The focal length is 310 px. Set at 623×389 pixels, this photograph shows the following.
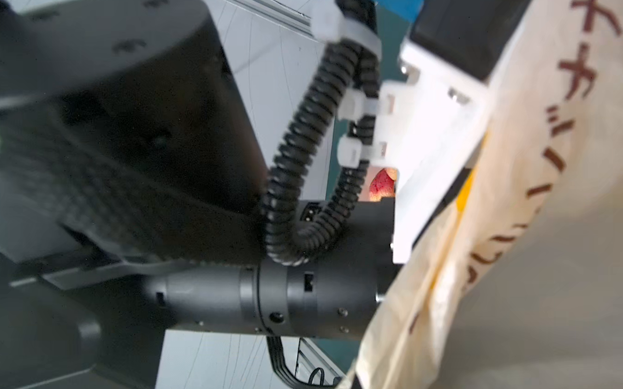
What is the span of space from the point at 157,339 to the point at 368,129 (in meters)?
0.13

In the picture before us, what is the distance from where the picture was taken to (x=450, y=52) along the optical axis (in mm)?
66

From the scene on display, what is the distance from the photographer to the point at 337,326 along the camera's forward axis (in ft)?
0.43

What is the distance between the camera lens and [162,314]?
150mm

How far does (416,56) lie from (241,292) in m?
0.11

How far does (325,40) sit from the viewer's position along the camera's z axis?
0.09 meters

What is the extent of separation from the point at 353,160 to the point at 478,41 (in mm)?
52

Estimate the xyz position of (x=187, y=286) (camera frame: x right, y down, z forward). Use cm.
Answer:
(-5.0, 3.7, 14.4)

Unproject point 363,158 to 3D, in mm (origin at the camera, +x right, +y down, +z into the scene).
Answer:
(18, -12, 105)

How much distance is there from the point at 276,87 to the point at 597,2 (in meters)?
0.80

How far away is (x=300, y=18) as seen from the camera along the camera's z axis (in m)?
0.82

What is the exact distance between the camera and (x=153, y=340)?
0.15 metres

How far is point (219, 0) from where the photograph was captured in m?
0.78

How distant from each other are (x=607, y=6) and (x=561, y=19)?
0.033ft

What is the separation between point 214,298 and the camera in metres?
0.14

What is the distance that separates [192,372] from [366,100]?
76.0 cm

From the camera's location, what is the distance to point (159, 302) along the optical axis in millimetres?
148

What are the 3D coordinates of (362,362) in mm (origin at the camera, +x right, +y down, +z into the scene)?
(13, 39, 75)
